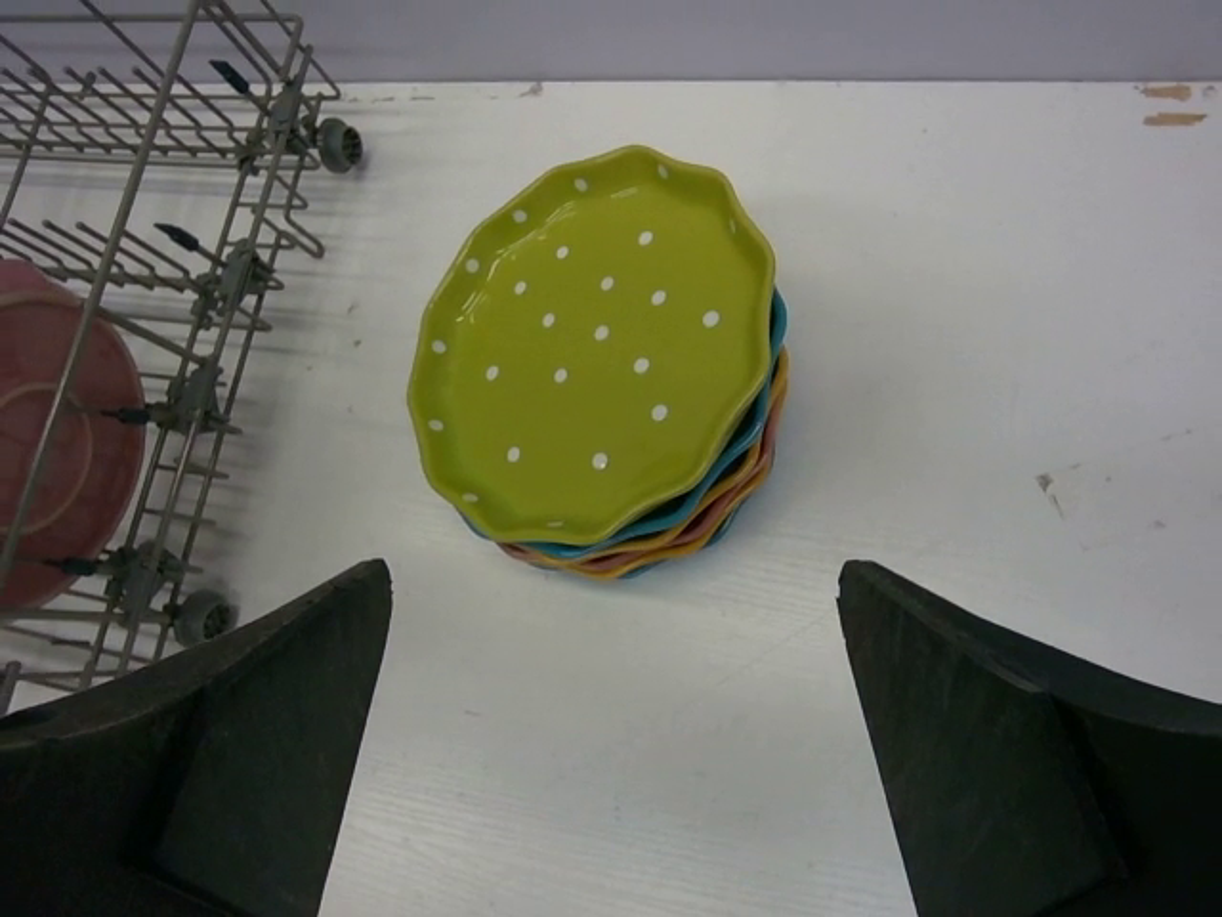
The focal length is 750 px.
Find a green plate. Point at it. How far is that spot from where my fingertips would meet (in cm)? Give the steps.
Where the fingertips would meet: pixel (610, 582), depth ≈ 14.9 cm
Green plate: pixel (604, 354), depth ≈ 35.9 cm
Forward = object depth - fingertip depth = 35.9 - 14.9 = 21.0 cm
Right of the fingertips ≈ -0.6 cm
Down from the fingertips ≈ -7.5 cm
Distance = √(forward² + right² + down²) = √(21.0² + (-0.6)² + (-7.5)²) = 22.3 cm
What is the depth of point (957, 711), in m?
0.10
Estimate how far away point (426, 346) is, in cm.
38.7
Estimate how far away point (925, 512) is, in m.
0.40
